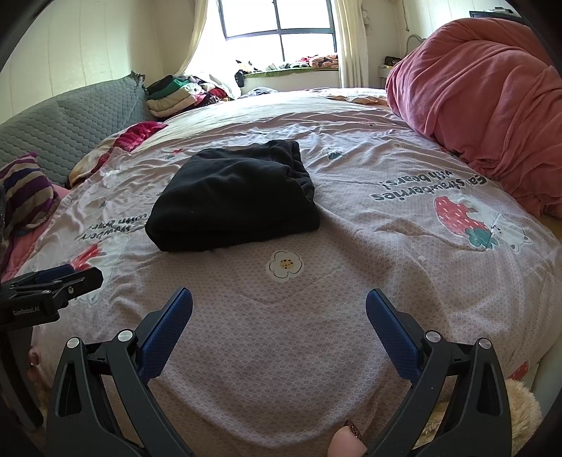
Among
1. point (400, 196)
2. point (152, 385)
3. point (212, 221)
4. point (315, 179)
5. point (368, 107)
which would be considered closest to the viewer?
point (152, 385)

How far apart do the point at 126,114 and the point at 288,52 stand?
2661mm

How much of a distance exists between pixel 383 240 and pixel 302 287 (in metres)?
0.078

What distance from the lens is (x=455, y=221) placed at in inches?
8.02

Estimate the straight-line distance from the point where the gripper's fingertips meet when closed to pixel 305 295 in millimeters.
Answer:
47

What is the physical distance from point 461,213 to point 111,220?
0.591 meters

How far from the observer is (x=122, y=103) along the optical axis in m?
1.133

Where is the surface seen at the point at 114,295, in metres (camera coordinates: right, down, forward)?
(-0.192, 0.076, 0.188)

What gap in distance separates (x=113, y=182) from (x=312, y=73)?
278.8 cm

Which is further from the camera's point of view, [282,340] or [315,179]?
[315,179]

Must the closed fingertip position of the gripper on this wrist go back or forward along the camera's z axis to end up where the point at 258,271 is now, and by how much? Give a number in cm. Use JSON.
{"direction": "forward", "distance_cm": 6.6}

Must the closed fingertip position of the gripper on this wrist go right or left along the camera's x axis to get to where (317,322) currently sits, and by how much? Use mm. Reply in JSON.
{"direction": "right", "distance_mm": 28}

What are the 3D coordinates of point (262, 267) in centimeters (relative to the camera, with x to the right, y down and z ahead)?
(-1.5, 3.4, 19.8)

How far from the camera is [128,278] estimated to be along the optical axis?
0.678 ft

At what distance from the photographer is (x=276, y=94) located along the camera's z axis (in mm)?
1413

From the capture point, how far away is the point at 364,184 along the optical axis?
291 mm

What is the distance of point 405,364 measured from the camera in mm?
61

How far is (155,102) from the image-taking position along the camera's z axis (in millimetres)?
1506

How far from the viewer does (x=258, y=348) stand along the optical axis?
0.459 feet

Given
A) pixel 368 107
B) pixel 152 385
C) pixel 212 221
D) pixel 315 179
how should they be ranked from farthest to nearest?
pixel 368 107
pixel 315 179
pixel 212 221
pixel 152 385

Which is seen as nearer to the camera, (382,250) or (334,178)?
(382,250)

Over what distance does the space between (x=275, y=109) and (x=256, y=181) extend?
836mm

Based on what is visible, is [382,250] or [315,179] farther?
[315,179]

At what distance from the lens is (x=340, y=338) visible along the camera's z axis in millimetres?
136

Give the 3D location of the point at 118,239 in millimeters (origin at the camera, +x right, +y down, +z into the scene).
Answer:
(-267, 15, 286)

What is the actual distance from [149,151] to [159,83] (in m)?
1.466

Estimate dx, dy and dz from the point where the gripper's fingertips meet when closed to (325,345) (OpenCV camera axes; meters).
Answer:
(0.032, 0.045, 0.006)
